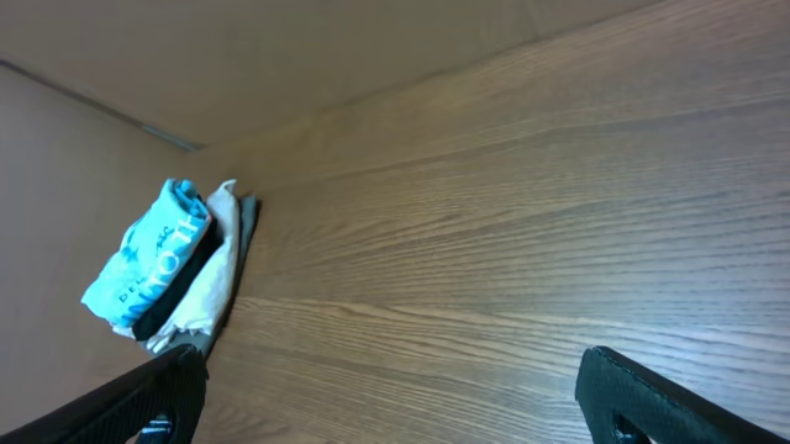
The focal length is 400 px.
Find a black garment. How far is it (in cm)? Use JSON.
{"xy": [157, 313], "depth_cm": 66.5}
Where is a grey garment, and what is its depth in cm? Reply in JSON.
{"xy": [245, 223], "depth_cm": 73.0}
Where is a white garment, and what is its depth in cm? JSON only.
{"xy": [195, 315], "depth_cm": 63.6}
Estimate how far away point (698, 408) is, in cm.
6.2
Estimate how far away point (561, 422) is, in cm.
34.7
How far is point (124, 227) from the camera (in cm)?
95.3
